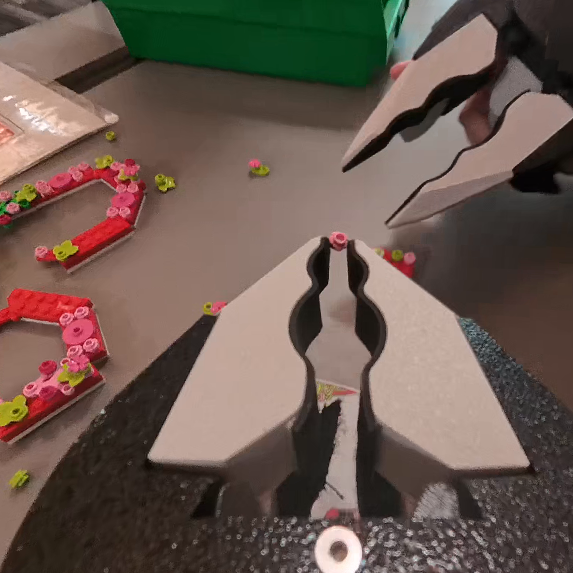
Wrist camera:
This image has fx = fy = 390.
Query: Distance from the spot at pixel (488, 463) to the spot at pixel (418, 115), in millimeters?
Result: 181 mm
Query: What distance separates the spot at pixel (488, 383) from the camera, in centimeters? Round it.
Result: 7 cm
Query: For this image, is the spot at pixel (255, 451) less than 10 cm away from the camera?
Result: yep
